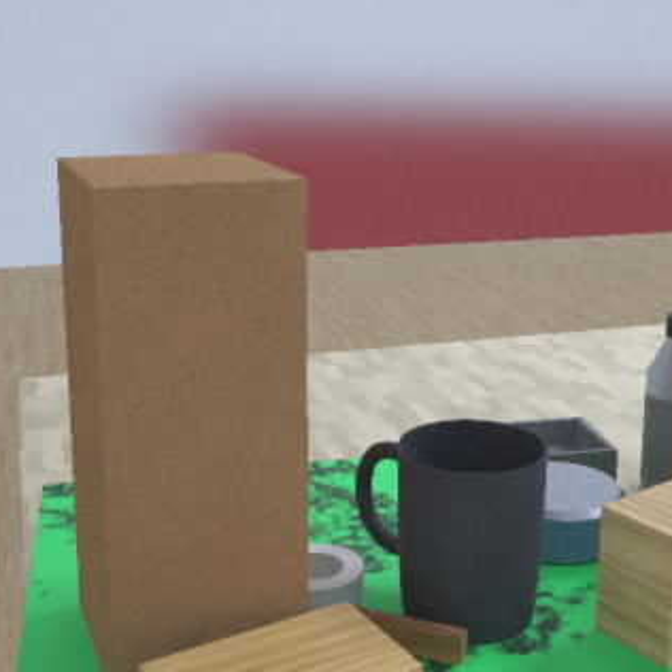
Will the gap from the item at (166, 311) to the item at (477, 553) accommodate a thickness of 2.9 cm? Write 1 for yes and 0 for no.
1

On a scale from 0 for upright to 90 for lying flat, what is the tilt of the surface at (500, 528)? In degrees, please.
~1 degree

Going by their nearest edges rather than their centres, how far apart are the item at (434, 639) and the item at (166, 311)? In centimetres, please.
~2.8 cm

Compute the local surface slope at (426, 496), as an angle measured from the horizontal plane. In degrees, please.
~90 degrees

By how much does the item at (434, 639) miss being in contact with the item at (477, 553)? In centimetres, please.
~0.7 cm

